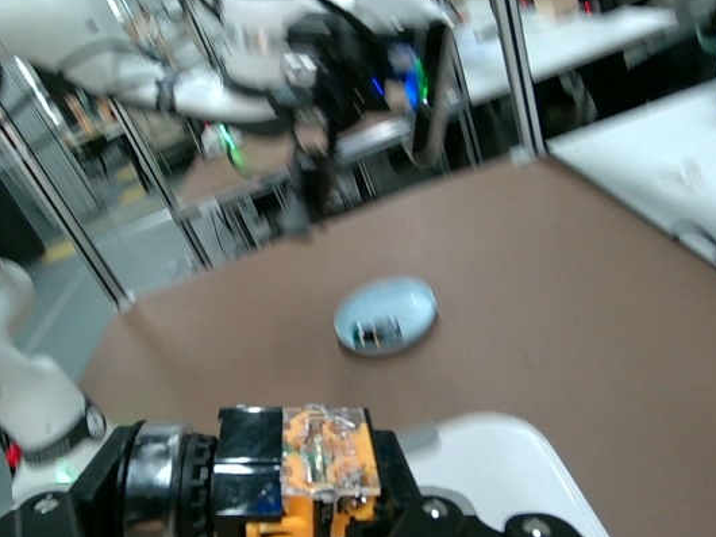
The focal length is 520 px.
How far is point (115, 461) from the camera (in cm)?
13.3
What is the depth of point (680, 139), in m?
1.064
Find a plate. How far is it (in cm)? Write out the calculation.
Location: (385, 315)
Edge pixels: (337, 333), (436, 300)
Size in pixels = sqrt((436 - 337)^2 + (333 - 300)^2) = 104 px
True size ≈ 18.2 cm
Depth = focal length * true size / size in pixels = 520 * 18.2 / 104 = 91.0 cm
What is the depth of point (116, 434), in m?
0.147
